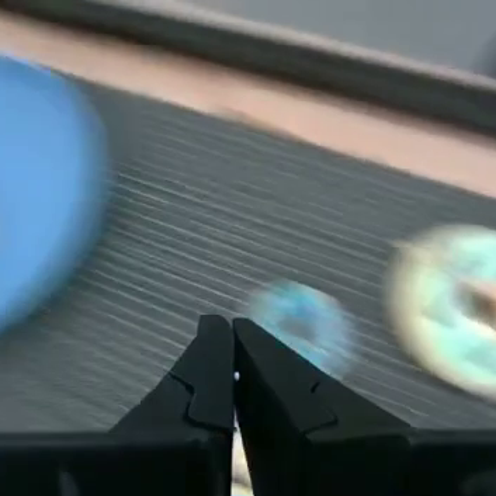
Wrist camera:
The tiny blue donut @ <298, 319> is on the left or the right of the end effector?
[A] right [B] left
A
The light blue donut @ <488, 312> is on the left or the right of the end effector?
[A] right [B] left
A
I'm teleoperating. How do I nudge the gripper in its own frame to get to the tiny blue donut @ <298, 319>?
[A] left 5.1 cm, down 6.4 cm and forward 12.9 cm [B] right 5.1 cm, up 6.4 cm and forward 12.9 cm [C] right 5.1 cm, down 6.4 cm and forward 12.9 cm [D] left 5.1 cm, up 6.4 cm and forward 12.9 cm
C
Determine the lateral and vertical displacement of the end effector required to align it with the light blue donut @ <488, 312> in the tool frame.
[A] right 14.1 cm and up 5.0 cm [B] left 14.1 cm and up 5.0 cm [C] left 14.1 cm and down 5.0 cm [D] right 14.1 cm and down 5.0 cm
D
